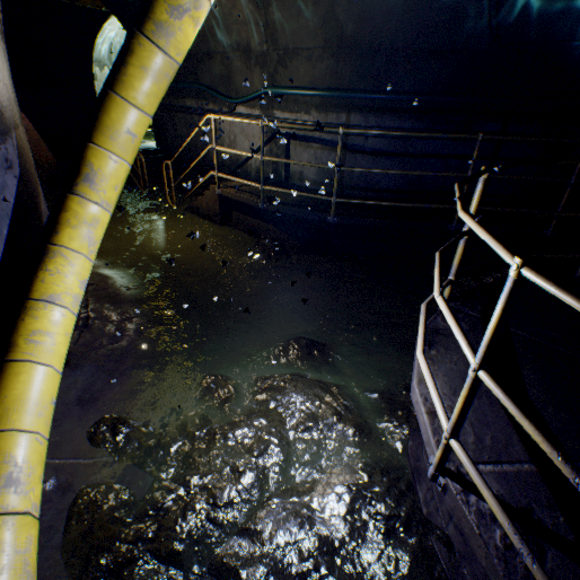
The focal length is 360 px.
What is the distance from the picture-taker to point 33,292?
258cm

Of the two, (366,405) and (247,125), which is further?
(247,125)

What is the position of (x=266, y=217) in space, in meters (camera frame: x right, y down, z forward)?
(-0.42, -1.28, 6.52)

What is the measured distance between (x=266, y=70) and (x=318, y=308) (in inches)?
189

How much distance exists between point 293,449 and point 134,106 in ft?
10.1

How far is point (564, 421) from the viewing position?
231 centimetres

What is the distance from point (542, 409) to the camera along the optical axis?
2.39 m

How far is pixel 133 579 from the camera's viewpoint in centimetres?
204

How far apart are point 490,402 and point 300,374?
178cm

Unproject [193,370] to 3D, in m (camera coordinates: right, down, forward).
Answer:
(-1.03, 0.87, 3.78)

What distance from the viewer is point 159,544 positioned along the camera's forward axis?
2199 millimetres

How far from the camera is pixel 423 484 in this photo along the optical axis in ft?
8.56

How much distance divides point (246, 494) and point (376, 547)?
0.93 metres

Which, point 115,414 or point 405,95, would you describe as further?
point 405,95

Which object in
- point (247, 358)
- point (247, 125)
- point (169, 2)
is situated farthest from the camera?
point (247, 125)

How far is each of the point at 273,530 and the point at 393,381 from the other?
200 centimetres

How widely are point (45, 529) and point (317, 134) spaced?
261 inches

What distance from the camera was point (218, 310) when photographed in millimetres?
5065

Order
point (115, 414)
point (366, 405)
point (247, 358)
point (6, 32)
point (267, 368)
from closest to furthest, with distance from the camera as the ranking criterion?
point (115, 414) → point (366, 405) → point (267, 368) → point (247, 358) → point (6, 32)

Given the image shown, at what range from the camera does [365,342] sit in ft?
14.4

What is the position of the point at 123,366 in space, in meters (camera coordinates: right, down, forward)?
(-1.71, 0.79, 3.62)

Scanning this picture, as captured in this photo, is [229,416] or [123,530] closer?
[123,530]

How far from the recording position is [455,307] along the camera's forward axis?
349 centimetres
